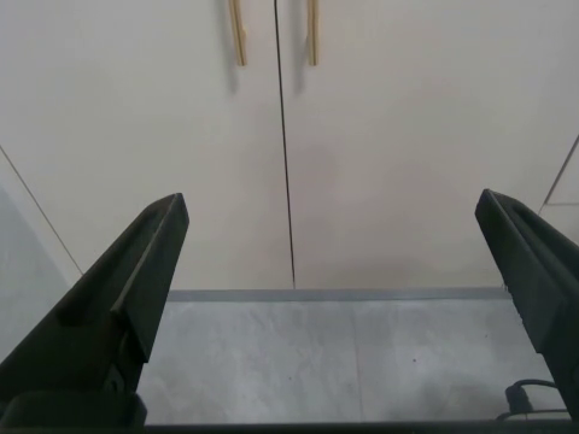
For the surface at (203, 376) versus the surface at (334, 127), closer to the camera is the surface at (334, 127).
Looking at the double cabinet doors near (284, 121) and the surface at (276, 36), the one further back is the double cabinet doors near (284, 121).
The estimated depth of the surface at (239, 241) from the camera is 26.8 inches.
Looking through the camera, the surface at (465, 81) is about 18.9 inches away.
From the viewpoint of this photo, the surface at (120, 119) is 20.8 inches away.
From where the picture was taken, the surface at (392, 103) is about 19.8 inches away.
